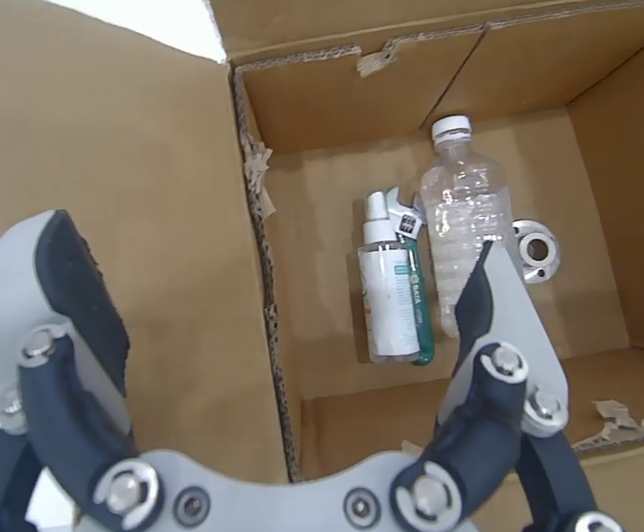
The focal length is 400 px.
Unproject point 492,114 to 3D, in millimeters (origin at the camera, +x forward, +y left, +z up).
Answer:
(359, -153, 135)

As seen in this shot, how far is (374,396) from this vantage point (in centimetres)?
33.7

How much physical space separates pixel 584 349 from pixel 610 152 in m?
0.166

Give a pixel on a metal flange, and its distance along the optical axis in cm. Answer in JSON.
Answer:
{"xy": [536, 254], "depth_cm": 35.6}

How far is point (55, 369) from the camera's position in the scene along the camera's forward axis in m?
0.069

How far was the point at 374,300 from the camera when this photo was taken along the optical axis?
1.064ft

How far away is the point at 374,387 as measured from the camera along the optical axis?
1.158 feet

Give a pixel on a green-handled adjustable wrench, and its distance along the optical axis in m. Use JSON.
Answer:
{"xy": [420, 316], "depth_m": 0.334}

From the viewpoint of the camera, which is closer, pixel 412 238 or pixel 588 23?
pixel 588 23

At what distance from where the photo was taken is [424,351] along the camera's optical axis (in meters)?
0.337

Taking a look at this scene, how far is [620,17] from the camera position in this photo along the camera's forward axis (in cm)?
23.9

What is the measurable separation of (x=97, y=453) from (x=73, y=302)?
0.121ft

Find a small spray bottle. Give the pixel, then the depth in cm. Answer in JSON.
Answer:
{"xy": [385, 298], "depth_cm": 32.4}

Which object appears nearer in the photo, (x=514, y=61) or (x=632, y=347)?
(x=514, y=61)

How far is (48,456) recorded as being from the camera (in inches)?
2.42

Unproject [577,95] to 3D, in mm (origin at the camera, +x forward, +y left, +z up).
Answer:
(351, -224, 148)

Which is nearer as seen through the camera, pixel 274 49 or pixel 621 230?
pixel 274 49

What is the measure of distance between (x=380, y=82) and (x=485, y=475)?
246mm

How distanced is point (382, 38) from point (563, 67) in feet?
0.539

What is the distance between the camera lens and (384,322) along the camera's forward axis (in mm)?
324

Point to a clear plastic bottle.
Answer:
[456, 223]
